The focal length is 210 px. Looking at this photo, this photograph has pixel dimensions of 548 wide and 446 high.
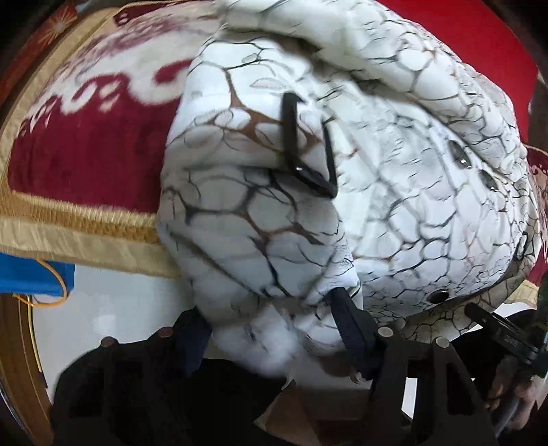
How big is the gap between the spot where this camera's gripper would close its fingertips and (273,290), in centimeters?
3.4

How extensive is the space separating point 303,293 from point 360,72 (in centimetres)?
14.5

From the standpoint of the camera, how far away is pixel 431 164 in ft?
0.315

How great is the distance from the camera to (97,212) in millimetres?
108

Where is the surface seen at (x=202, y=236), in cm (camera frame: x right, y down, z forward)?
(-3.1, 0.0, 8.9)

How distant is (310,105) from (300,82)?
0.76 inches

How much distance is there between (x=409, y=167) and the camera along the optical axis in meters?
0.099

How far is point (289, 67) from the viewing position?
0.093 meters

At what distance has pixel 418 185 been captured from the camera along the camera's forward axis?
0.323 feet

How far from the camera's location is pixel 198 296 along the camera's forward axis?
9.5 cm

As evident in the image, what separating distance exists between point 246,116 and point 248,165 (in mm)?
25

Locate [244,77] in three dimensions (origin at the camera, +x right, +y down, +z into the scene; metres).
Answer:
(-0.015, -0.082, 0.086)

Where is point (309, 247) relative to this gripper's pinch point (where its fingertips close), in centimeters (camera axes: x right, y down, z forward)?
(1.6, -3.0, -3.7)

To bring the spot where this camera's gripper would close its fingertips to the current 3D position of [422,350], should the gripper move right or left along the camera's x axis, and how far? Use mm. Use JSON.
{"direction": "right", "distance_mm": 58}

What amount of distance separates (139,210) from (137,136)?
4.7cm

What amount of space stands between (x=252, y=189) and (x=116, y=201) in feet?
0.310

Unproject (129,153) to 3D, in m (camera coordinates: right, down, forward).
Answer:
(-0.089, -0.051, 0.100)

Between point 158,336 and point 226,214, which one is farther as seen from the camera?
point 226,214

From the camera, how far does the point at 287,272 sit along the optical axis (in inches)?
3.77

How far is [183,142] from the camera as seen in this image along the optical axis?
0.280 feet

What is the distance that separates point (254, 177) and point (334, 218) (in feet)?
0.131

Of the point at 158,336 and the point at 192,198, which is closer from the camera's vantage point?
the point at 158,336

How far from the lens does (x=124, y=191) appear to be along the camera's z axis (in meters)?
0.106
